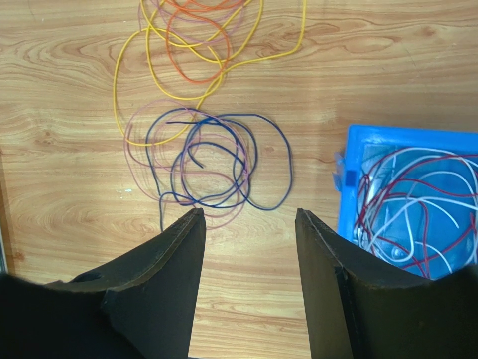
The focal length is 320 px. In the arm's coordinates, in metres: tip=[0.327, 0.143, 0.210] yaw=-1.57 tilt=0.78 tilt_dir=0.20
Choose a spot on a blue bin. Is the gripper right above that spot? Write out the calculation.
Blue bin: pixel (415, 138)
Where the gripper would land: (287, 172)
Error right in the picture ≈ 0.092 m
Error up in the picture ≈ 0.034 m
Picture right, in the arm's axes = (cos(yaw), sin(yaw)) = (cos(-1.57), sin(-1.57)) = (0.001, -1.000)
Picture up, in the arm's axes = (-sin(yaw), cos(yaw)) = (1.000, 0.001)
Move = error right × picture right + error up × picture up = 0.092 × (0.001, -1.000) + 0.034 × (1.000, 0.001) = (0.034, -0.092) m
Target = tip + move = (0.327, 0.143) + (0.034, -0.092) = (0.361, 0.051) m
Length of the move = √(0.034² + (-0.092)²) = 0.098 m
Lined up (within 0.02 m)? 0.098 ≥ 0.02, so no
